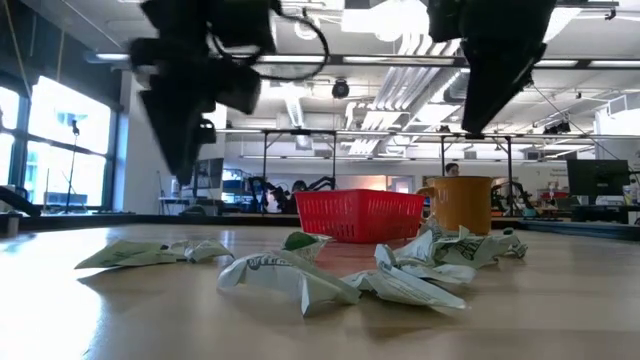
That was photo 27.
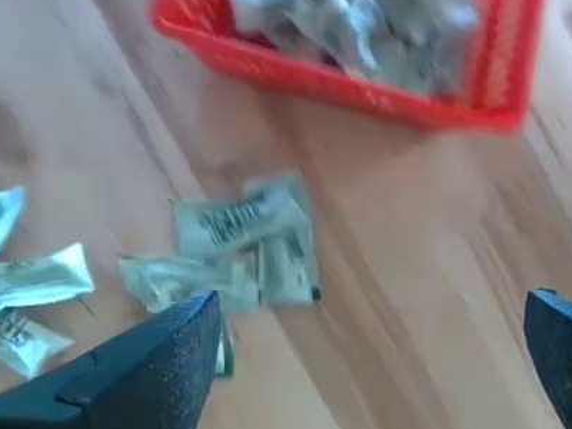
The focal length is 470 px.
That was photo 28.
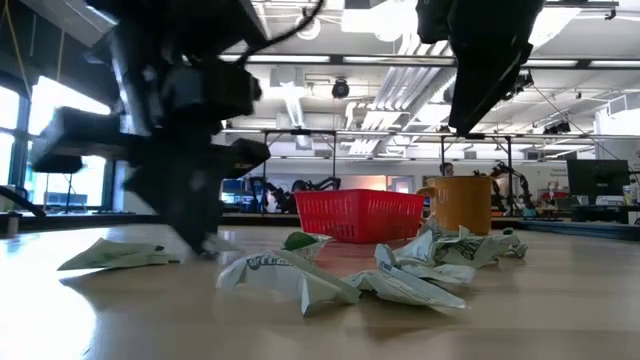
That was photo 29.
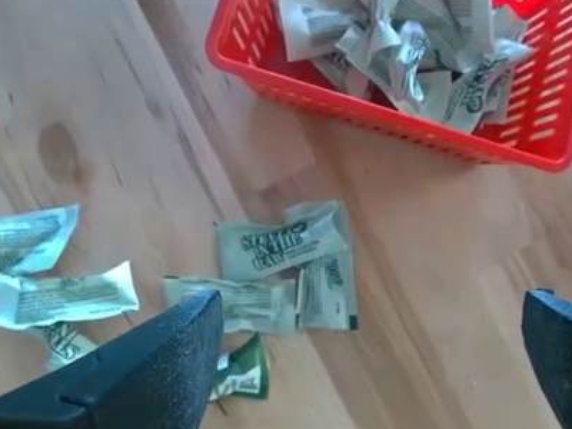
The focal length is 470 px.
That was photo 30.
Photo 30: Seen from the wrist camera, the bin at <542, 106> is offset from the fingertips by 3.3 in to the right.
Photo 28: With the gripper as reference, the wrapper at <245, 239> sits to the left.
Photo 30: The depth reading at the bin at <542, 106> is 8.3 in.
